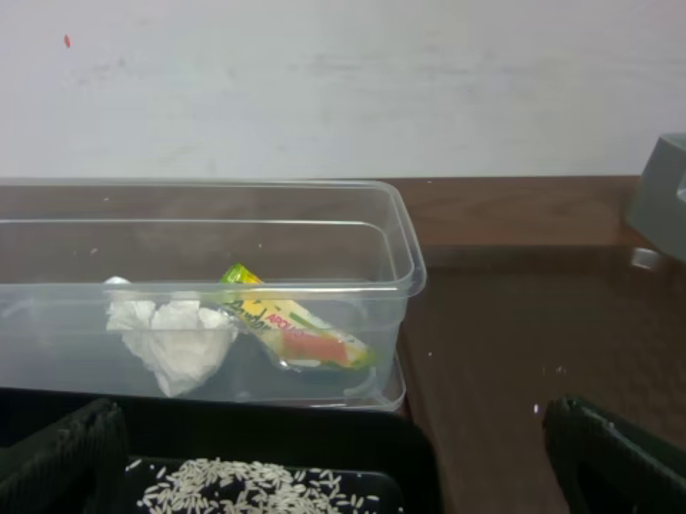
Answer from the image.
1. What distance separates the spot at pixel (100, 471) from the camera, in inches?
Looks like 3.5 inches.
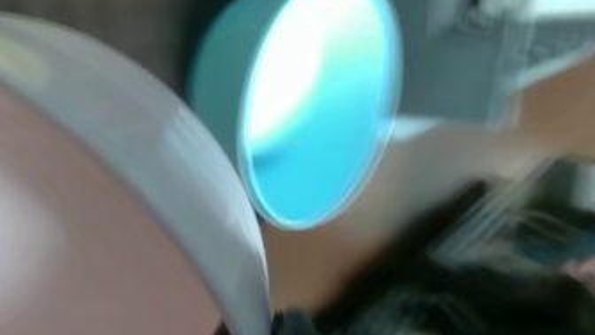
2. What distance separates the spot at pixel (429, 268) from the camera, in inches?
Looks like 18.9 inches.
